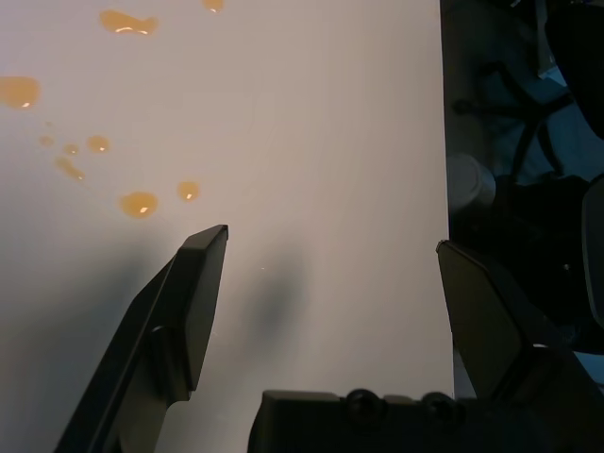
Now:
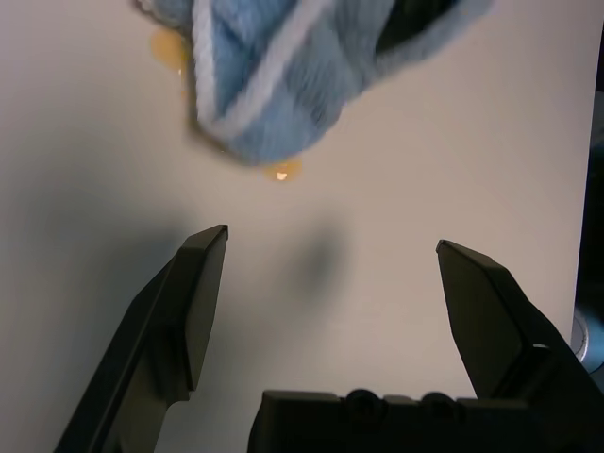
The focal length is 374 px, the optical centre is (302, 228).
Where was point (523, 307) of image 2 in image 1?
on the gripper
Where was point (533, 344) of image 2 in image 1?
on the gripper
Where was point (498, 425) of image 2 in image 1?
on the gripper
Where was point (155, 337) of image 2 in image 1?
on the gripper
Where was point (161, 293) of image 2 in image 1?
on the gripper
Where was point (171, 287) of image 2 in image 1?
on the gripper
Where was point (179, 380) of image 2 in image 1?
on the gripper
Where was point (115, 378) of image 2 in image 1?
on the gripper
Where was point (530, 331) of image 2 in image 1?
on the gripper
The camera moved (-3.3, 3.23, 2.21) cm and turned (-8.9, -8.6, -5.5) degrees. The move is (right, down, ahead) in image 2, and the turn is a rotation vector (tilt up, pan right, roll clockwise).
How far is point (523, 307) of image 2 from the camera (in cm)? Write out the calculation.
Same point in image 1: it moves with the camera, so can't triangulate
Depth by eye ≈ 8.6 cm
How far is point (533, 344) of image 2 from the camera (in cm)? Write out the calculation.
Same point in image 1: it moves with the camera, so can't triangulate
Depth by eye ≈ 7.7 cm
